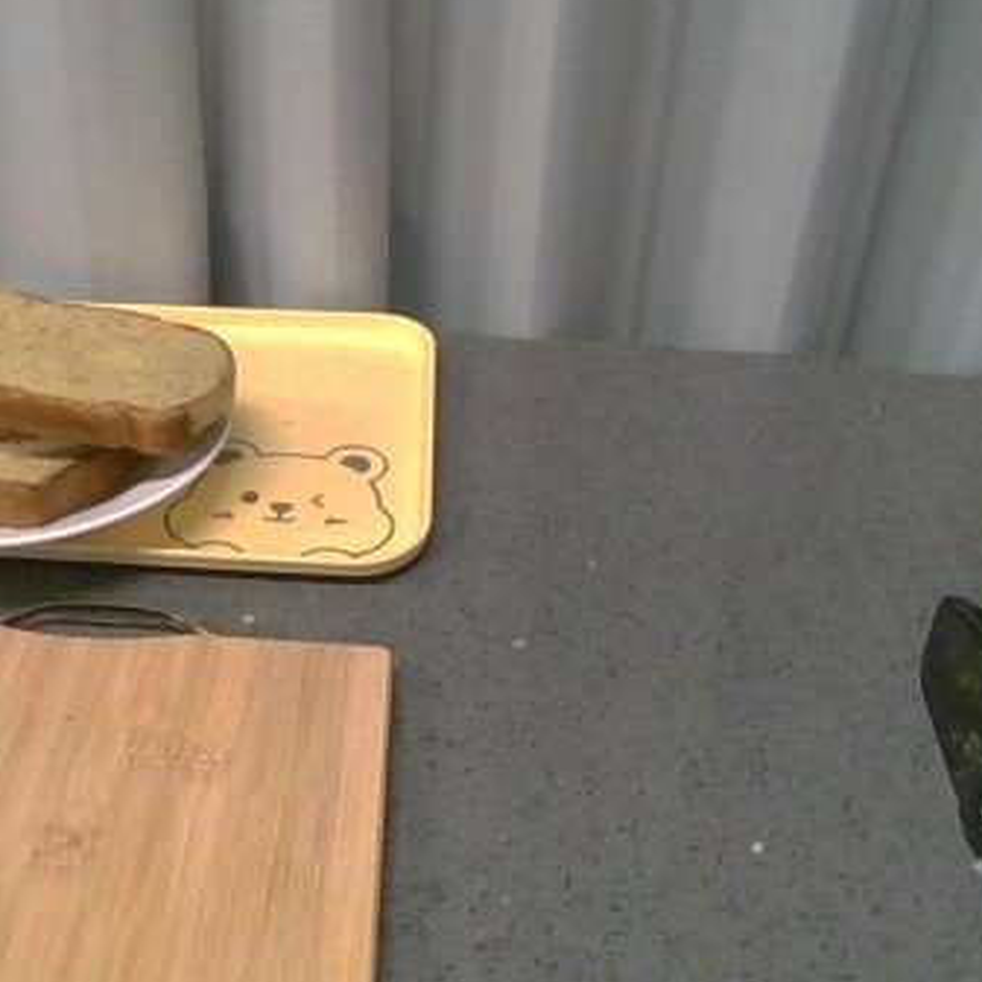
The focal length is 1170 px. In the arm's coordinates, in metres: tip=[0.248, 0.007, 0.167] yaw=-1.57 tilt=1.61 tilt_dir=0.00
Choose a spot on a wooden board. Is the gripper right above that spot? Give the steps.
Wooden board: at (159, 863)
Where the gripper would land: below the picture
Error right in the picture ≈ -0.069 m
Error up in the picture ≈ 0.176 m
Picture right, in the arm's axes = (cos(yaw), sin(yaw)) = (cos(-1.57), sin(-1.57)) = (0.001, -1.000)
Picture up, in the arm's axes = (-sin(yaw), cos(yaw)) = (1.000, 0.001)
Move = error right × picture right + error up × picture up = -0.069 × (0.001, -1.000) + 0.176 × (1.000, 0.001) = (0.176, 0.069) m
Target = tip + move = (0.248, 0.007) + (0.176, 0.069) = (0.424, 0.076) m
Length of the move = √(0.176² + 0.069²) = 0.189 m
Lined up (within 0.02 m)? 0.189 ≥ 0.02, so no
